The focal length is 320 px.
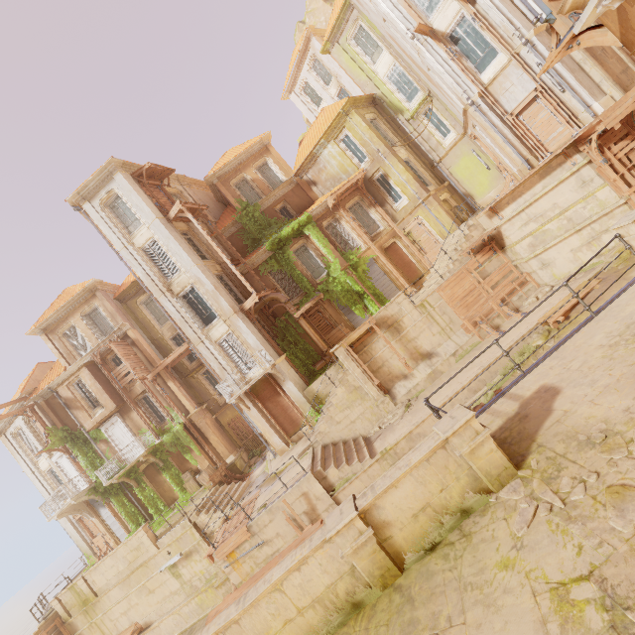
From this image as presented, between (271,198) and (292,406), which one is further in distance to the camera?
(271,198)

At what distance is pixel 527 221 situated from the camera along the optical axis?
15227 mm

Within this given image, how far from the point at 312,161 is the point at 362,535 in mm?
24510

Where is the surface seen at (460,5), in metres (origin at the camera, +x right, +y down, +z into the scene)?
(6.69, -14.56, 14.81)

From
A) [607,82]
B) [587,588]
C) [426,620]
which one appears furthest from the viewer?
[607,82]

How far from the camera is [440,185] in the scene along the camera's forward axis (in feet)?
74.8

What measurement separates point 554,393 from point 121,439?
26.7m

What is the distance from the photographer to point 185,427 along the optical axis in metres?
23.3

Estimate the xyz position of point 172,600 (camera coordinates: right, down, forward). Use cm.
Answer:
(-794, 1547, 1734)

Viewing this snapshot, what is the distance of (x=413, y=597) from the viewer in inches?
174

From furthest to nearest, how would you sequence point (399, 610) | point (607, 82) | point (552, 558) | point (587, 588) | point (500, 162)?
point (500, 162), point (607, 82), point (399, 610), point (552, 558), point (587, 588)

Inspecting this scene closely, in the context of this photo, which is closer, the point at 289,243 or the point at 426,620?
the point at 426,620

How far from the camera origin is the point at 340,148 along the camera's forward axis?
23062 mm

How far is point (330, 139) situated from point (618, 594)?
25381 millimetres

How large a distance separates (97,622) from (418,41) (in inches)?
1425

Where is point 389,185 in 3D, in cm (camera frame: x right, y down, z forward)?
(515, -949, 2275)

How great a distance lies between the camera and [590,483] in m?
3.99

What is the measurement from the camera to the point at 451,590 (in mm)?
4102

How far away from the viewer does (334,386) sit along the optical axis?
17.6 m

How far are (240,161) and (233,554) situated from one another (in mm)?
25319

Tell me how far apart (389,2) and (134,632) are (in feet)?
119

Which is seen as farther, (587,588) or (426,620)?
(426,620)

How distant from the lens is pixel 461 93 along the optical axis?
1591cm
